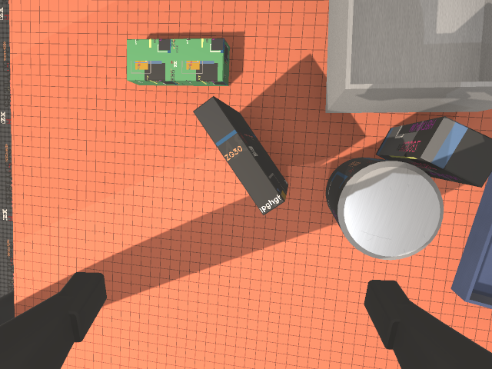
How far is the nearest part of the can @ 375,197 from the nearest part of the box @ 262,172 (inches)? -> 1.5
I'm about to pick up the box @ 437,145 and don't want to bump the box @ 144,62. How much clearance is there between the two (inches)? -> 6.7
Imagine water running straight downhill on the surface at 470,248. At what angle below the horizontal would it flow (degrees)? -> 90
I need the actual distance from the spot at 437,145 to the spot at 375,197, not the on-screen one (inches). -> 2.1
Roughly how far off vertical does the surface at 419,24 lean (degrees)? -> 90
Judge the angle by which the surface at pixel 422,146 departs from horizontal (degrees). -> 89
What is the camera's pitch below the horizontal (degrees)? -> 80
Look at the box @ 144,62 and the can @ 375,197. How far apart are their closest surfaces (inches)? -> 5.7
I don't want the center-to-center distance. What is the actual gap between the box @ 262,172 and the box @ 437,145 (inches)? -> 3.7
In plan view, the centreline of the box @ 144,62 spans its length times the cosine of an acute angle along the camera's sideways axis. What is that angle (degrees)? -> 2
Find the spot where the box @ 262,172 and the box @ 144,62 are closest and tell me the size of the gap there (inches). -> 1.2
